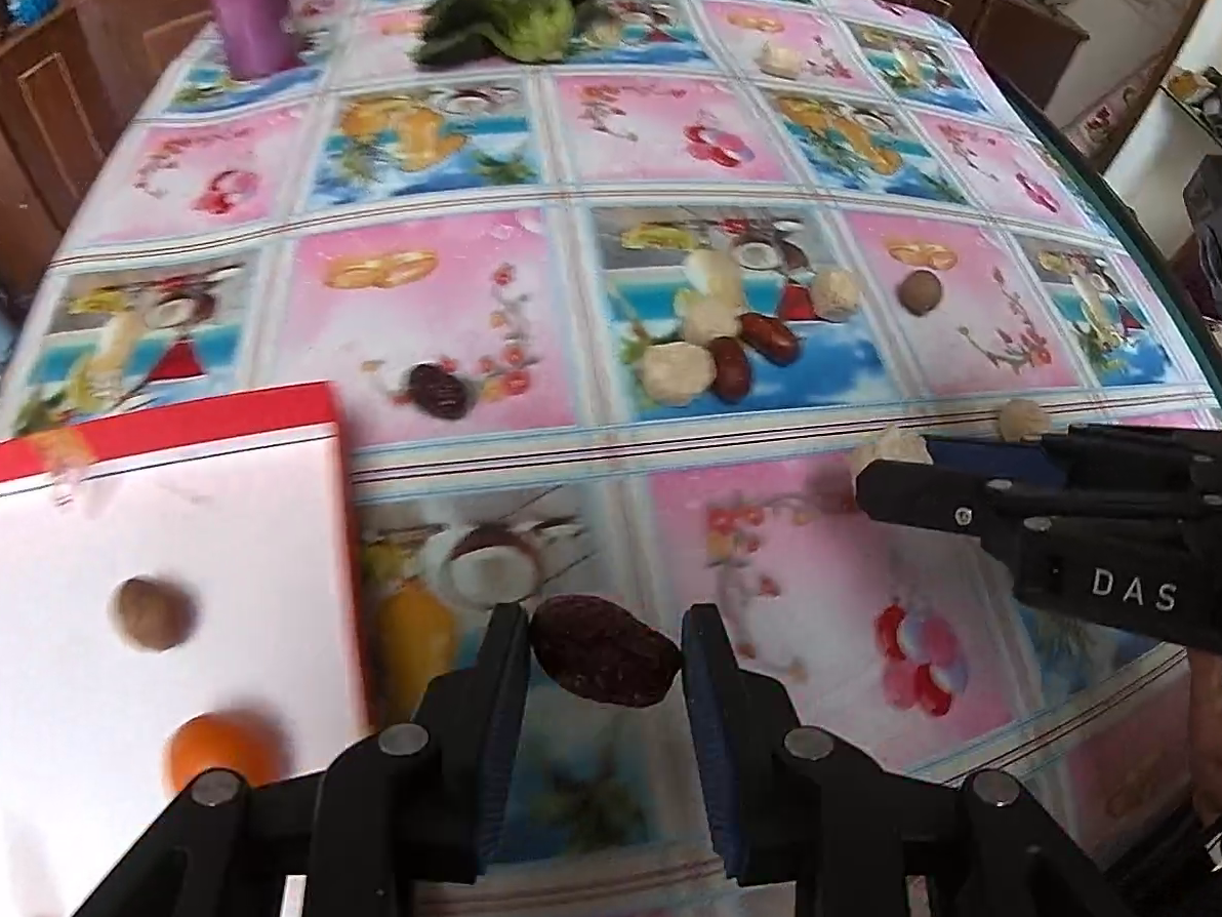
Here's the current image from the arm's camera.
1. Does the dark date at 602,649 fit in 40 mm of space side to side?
Yes.
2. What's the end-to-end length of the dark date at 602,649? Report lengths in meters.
About 0.031 m.
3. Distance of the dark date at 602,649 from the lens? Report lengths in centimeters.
About 11.6 cm.
